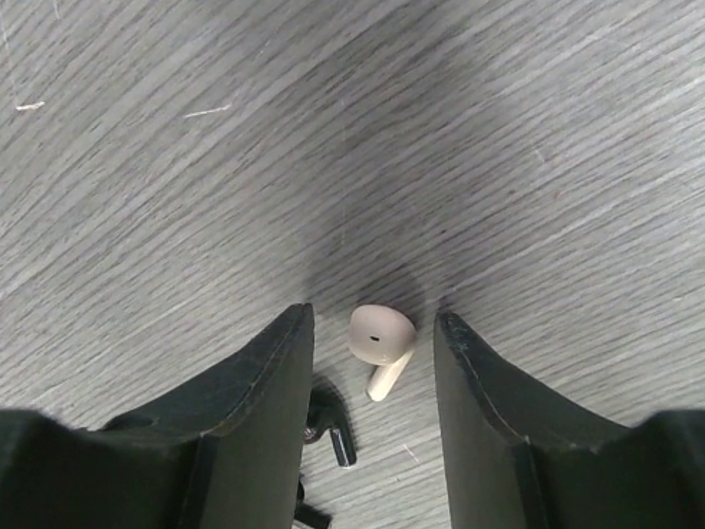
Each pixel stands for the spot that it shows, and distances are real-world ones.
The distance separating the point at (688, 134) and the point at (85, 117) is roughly 14.1 cm.
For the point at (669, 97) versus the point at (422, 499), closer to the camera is the point at (669, 97).
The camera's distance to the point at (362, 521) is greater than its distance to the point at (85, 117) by 5.0 cm.
